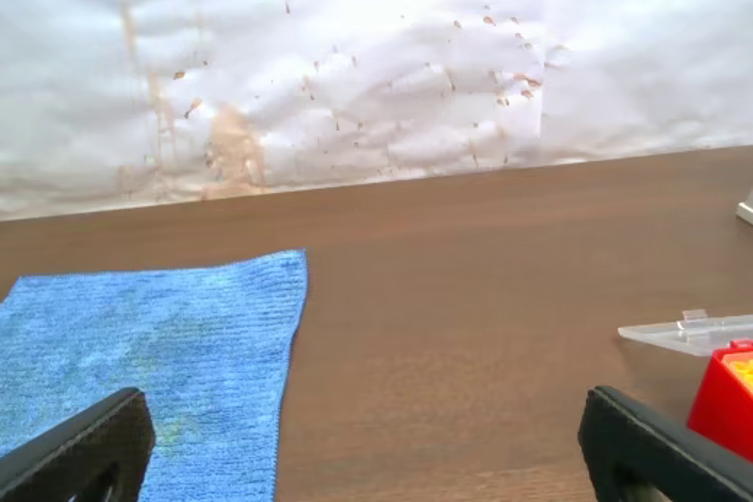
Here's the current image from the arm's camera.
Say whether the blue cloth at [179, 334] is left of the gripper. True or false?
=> True
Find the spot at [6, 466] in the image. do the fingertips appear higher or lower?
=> In the image, the fingertips appear higher than the spot at [6, 466].
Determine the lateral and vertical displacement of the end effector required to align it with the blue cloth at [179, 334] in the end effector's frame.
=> Move the gripper 15.6 centimetres to the left and 16.1 centimetres down.
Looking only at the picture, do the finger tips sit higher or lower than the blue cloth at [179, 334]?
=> The finger tips are lower in the picture.
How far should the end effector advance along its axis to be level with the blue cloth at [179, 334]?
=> That'd be 22.5 centimetres.
